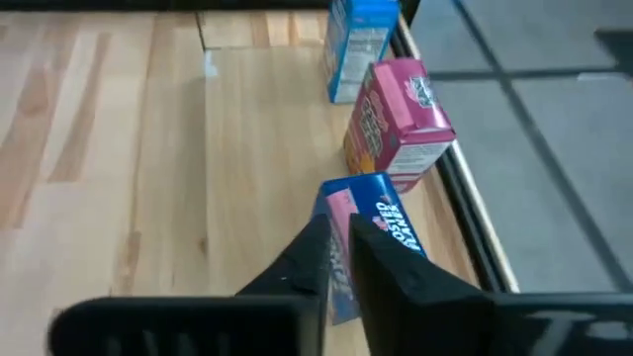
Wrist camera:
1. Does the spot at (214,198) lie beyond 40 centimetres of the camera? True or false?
False
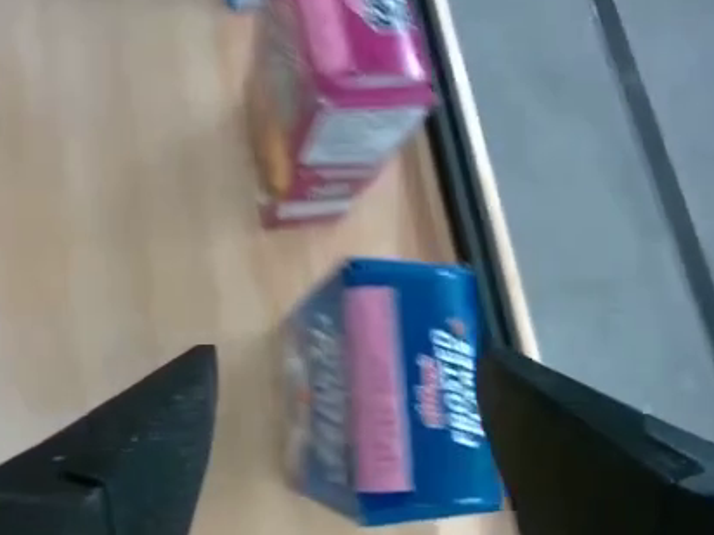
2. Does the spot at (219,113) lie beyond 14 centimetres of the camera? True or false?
True
